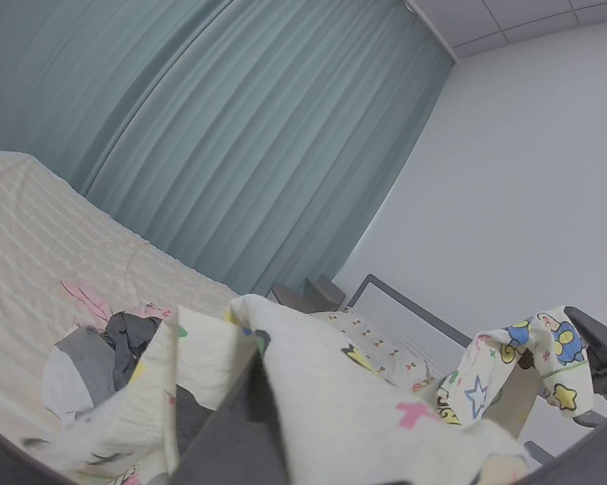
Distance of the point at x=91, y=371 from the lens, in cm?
34.8 centimeters
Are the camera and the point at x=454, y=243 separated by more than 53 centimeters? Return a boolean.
true
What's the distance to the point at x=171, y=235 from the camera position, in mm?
1376 millimeters
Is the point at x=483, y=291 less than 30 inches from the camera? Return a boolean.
false
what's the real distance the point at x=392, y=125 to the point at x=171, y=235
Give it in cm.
169.3 centimeters
